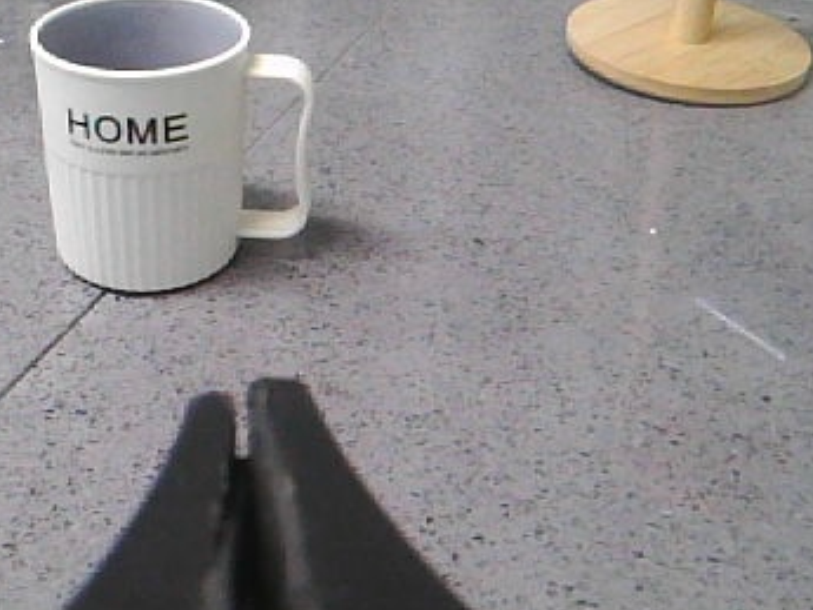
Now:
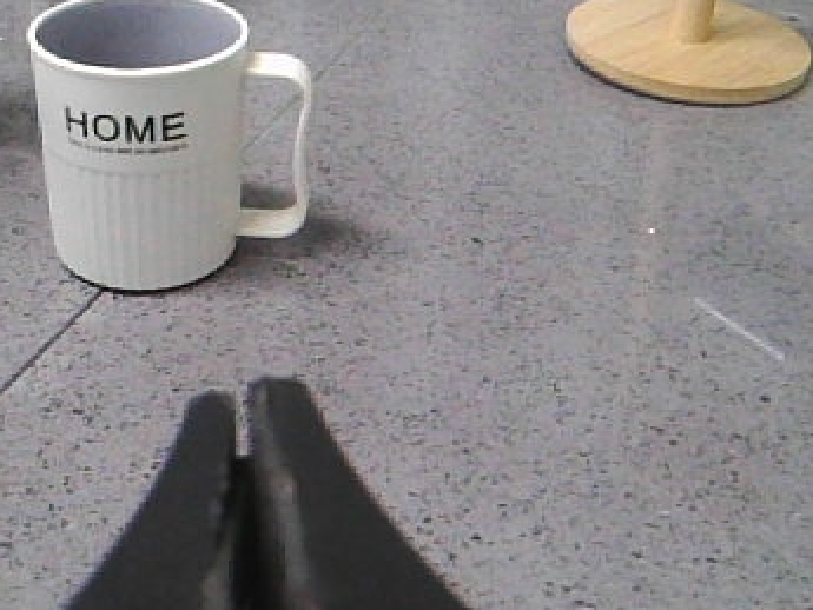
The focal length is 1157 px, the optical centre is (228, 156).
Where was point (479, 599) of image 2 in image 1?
[482, 599]
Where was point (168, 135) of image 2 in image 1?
[170, 136]
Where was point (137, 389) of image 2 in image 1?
[140, 390]
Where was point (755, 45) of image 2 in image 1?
[755, 46]
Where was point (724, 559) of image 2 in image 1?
[726, 558]
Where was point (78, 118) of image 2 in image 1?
[80, 120]
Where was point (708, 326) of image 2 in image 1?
[709, 326]
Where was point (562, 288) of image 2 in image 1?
[563, 288]
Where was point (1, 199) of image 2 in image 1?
[2, 200]
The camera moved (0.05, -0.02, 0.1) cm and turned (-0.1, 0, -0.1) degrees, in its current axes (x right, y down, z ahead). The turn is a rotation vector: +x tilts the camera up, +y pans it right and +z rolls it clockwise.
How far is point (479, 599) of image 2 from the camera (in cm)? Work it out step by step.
Match in image 1: (482, 599)
Lens distortion: small
Without the rotation = (482, 599) rotated by (0.1, 0, 0.1) degrees = (481, 597)
Shift in x = 481 - 479 = 2 px, too small to triangulate
Depth by eye ~ 32.5 cm
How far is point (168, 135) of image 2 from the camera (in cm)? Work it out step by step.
Match in image 1: (170, 136)
Lens distortion: small
Without the rotation = (170, 136) rotated by (0.1, 0, 0.1) degrees = (170, 134)
Shift in x = 170 - 168 = 2 px, too small to triangulate
Depth by eye ~ 41.6 cm
